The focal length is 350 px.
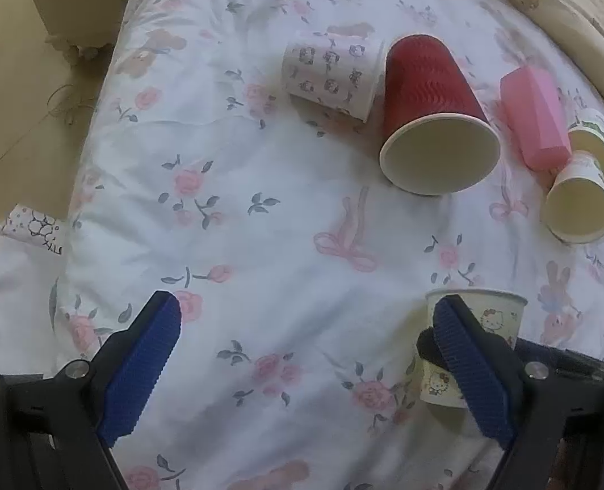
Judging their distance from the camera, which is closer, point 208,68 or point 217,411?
point 217,411

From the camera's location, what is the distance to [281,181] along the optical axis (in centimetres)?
24.2

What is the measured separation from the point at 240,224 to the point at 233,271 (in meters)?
0.032

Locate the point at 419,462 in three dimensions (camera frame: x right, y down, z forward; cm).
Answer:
(7.5, 14.5, 18.8)

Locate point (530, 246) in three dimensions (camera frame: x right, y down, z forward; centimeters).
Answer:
(20.1, 0.7, 26.2)

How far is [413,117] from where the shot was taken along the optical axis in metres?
0.199

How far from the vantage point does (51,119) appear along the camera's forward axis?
0.721 metres

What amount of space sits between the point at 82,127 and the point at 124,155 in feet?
2.340

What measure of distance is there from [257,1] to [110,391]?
1.195ft

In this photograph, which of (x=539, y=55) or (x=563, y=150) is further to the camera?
(x=539, y=55)

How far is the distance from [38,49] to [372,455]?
131.2cm

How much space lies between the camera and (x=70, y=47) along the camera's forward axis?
27.99 inches

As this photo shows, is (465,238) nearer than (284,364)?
No

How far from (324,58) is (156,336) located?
21.0cm

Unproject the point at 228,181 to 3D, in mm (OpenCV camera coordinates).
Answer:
(-51, -43, 234)

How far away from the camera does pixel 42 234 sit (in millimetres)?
485

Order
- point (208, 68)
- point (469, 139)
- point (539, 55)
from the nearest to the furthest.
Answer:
point (469, 139)
point (208, 68)
point (539, 55)

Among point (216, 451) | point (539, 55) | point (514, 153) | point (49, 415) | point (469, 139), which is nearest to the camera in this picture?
point (49, 415)

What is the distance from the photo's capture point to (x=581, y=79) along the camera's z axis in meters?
0.343

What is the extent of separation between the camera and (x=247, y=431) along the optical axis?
0.601ft

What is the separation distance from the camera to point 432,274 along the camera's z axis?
0.244m

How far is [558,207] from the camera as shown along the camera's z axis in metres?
0.253

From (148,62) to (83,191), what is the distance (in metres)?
0.119
